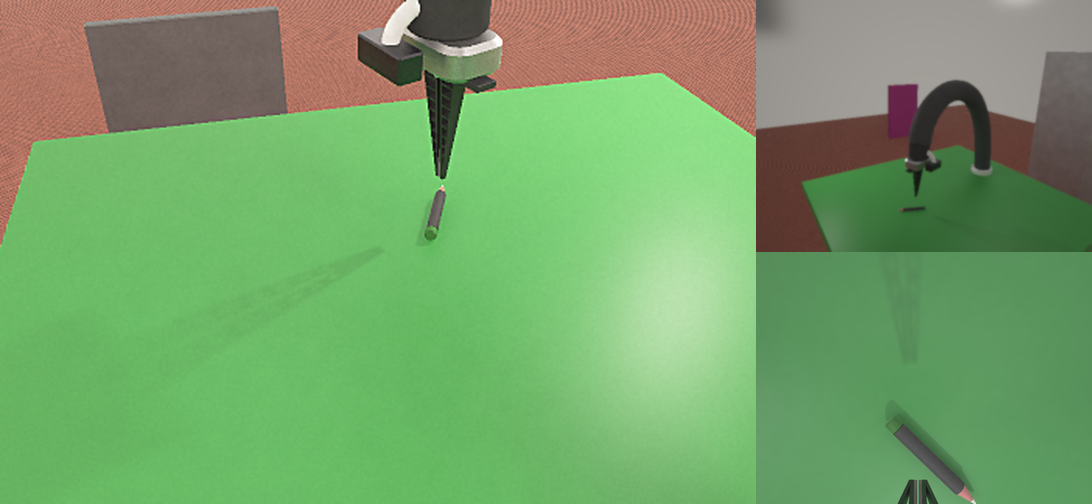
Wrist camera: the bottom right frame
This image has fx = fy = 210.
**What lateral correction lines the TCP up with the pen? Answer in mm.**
I'd say 7 millimeters right.

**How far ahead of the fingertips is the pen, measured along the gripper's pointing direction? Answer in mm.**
Around 38 millimeters to go.

